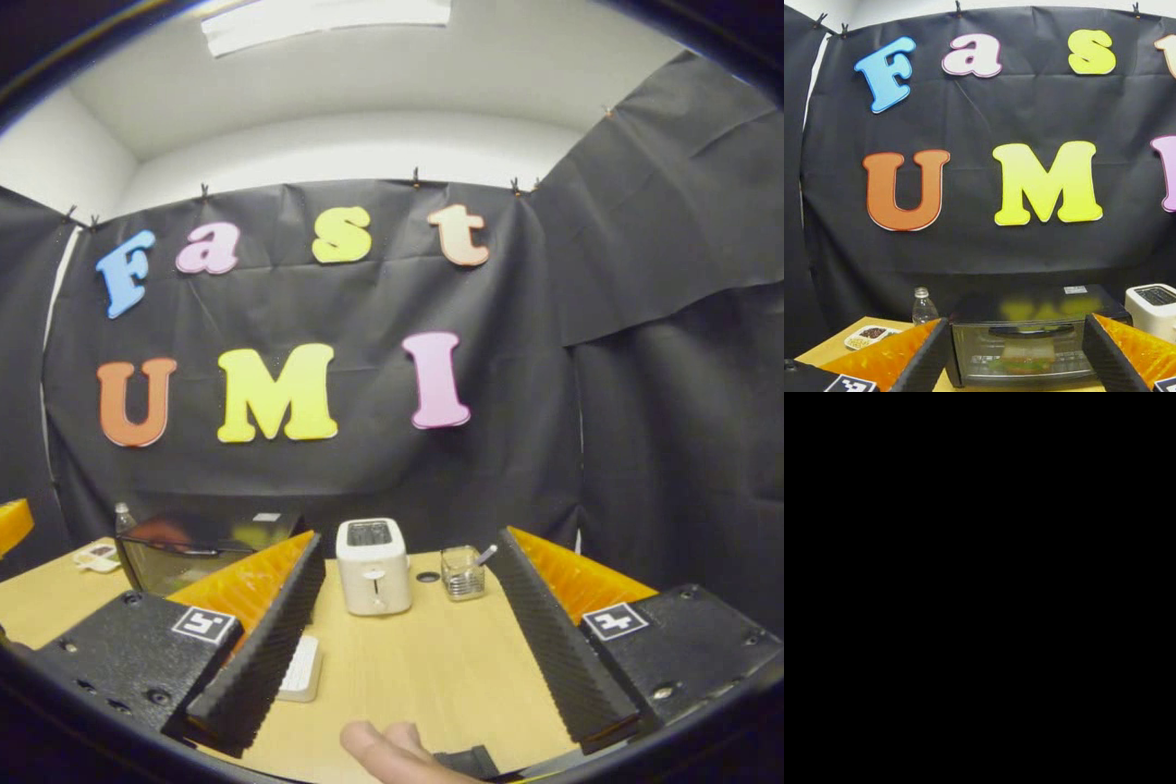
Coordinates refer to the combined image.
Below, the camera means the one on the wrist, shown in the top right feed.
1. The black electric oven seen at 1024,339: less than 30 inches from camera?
Yes.
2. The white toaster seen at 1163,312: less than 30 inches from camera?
Yes.
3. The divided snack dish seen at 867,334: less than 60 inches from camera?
Yes.
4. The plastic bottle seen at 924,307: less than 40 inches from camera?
Yes.
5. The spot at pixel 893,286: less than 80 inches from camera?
Yes.
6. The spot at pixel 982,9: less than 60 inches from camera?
Yes.
